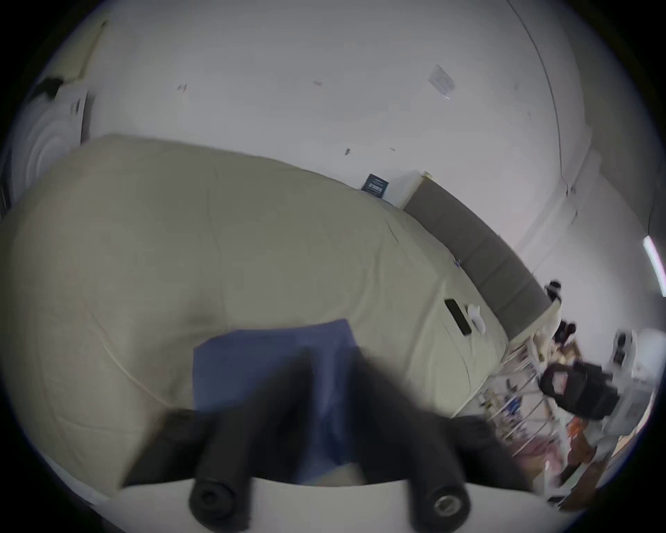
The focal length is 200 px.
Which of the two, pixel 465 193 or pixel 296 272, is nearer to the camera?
pixel 296 272

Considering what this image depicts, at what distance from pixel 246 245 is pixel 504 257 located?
3.598ft

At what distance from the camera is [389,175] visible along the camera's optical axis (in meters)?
1.223

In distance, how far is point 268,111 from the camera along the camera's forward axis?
2.412 feet

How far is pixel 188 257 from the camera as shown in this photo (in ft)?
0.952

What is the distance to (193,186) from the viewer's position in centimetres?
45.4

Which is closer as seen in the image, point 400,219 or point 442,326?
point 442,326

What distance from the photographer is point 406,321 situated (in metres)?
0.444

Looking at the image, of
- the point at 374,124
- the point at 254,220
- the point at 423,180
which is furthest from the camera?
the point at 423,180

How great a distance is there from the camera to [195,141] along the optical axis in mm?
689

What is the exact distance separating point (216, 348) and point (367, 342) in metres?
0.255

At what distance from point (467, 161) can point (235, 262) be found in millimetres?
1938

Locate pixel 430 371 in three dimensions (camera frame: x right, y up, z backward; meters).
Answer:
(0.211, -0.226, -0.356)

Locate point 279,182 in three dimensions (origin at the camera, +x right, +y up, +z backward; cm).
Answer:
(-22.4, 35.0, -74.3)

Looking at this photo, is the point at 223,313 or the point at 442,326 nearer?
the point at 223,313

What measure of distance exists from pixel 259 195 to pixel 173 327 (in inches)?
19.37

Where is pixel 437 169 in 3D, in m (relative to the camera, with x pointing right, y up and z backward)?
(0.832, 0.782, -1.302)

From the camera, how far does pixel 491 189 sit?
1699 millimetres

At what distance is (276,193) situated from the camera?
0.649 meters

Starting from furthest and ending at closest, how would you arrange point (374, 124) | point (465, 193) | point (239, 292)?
point (465, 193)
point (374, 124)
point (239, 292)

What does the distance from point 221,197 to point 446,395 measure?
0.750 metres

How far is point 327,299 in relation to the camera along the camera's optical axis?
14.93 inches

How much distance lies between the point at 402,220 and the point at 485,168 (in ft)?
4.537
